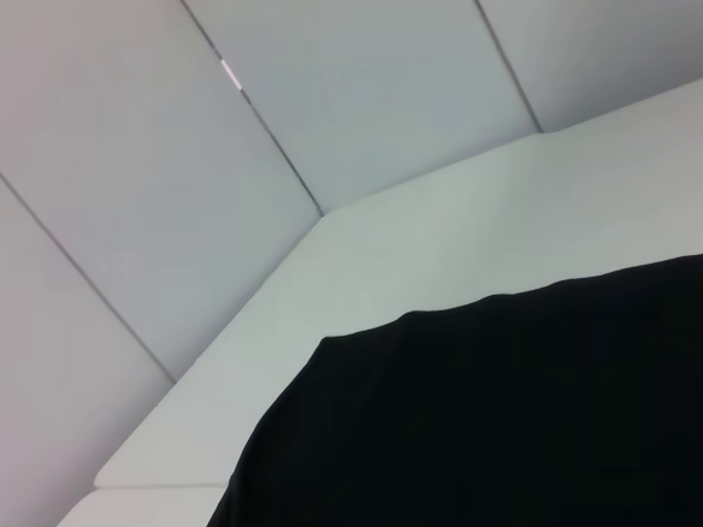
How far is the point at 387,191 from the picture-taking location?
115.7 centimetres

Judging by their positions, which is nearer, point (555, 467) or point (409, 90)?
point (555, 467)

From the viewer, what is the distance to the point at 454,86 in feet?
3.272

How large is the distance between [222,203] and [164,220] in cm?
10.5

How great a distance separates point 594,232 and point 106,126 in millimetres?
653

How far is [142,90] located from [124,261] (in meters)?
0.246

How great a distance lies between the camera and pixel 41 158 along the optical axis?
918 mm

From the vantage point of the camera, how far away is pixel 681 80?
0.860m

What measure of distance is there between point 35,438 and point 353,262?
43.8 centimetres

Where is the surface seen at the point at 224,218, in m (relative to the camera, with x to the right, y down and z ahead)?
(-0.191, -0.068, 1.102)

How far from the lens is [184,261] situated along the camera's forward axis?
1043 millimetres

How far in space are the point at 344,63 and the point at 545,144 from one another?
0.312 metres

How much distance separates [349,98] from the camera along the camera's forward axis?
3.552ft

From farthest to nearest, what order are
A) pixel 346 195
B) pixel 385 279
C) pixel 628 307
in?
pixel 346 195
pixel 385 279
pixel 628 307

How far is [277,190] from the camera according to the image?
3.885ft

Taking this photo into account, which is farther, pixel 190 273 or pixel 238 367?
pixel 190 273

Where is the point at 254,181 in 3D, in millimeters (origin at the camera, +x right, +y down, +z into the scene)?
(-153, -130, 1154)

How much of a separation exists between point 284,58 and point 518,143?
0.366 metres

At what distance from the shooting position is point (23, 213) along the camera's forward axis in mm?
893

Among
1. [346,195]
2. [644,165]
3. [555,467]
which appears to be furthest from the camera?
[346,195]

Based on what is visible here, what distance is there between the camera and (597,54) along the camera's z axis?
2.915 ft

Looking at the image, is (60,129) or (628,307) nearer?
(628,307)

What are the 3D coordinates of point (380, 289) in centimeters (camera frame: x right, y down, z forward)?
(3.4, 3.0, 84.0)
